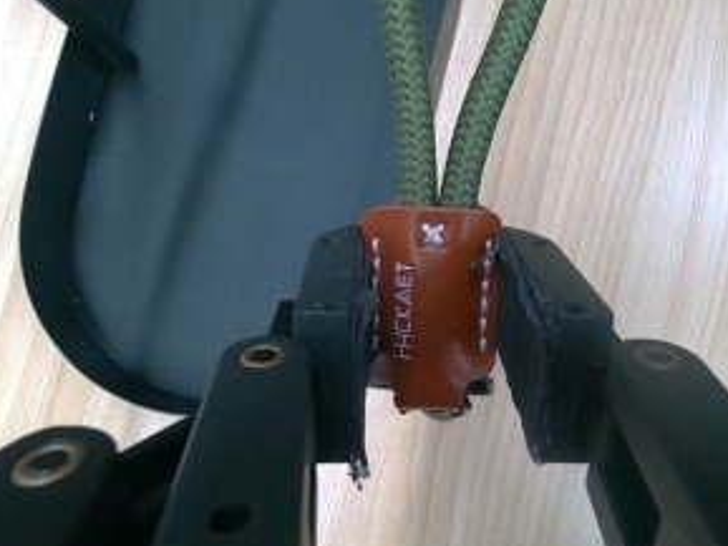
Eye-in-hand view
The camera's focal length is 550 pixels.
Prompt: I'd like to know the distance between the surface at 122,215 and the surface at 510,129. In millimeters, please. Roughly is fine. Return JSON.
Response: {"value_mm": 189}

Prompt: distance camera the surface at 590,345
In millimeters, please. Roughly is fine. Return JSON.
Response: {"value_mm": 76}

Prompt: The surface at 18,348 from the surface at 676,383, distance? In millimeters, please. Roughly is fine. Return JSON.
Response: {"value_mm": 287}

